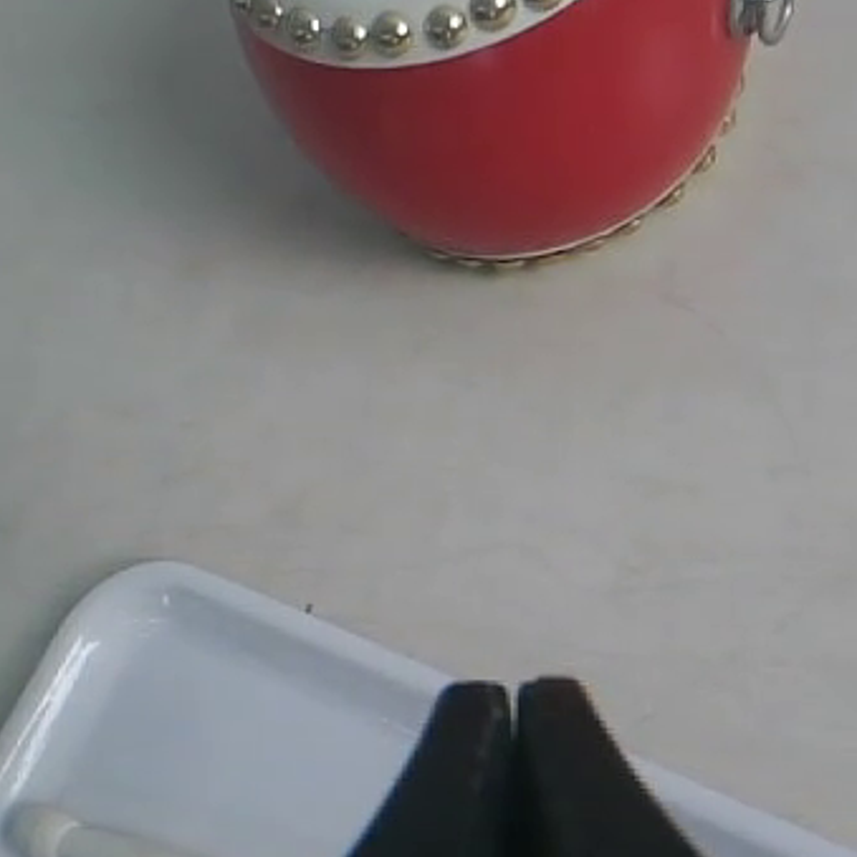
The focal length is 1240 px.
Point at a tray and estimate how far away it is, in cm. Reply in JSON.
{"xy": [190, 711], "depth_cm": 33.5}
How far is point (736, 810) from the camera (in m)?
0.278
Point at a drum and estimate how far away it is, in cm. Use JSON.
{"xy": [501, 54], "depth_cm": 29.3}
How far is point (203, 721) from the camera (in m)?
0.333
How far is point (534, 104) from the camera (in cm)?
30.1
